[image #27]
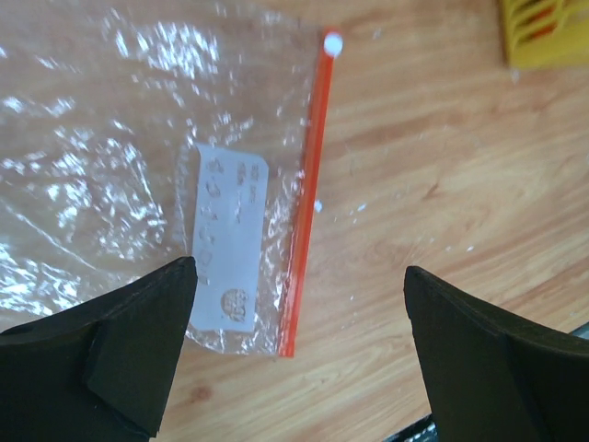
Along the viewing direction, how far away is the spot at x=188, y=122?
0.265 meters
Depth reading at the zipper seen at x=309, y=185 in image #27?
0.296 meters
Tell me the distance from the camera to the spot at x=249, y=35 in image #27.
0.277 meters
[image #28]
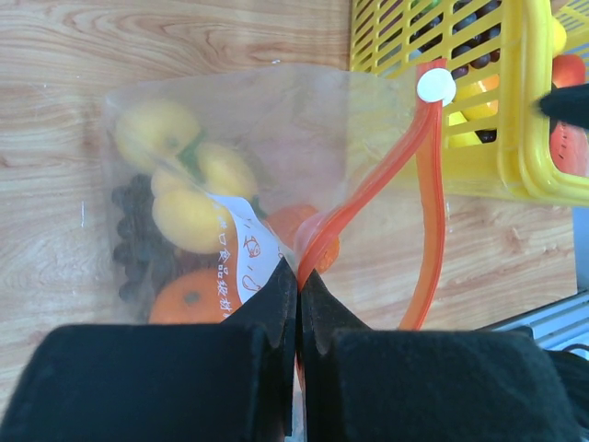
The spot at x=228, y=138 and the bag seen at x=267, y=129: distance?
0.043 meters
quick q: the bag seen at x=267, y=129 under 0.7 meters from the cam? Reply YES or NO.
YES
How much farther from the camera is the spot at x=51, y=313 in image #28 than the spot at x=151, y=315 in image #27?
0.184 meters
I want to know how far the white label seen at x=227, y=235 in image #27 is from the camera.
0.277 meters
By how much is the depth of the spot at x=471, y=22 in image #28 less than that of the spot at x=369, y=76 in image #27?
0.080 meters
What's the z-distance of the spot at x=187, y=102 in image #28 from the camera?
0.332 meters
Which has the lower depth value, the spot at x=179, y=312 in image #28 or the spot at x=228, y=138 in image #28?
the spot at x=179, y=312 in image #28
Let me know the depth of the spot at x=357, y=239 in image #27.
0.312 meters
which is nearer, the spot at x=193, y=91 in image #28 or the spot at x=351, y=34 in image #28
the spot at x=193, y=91 in image #28
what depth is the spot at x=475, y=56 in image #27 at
0.346 meters
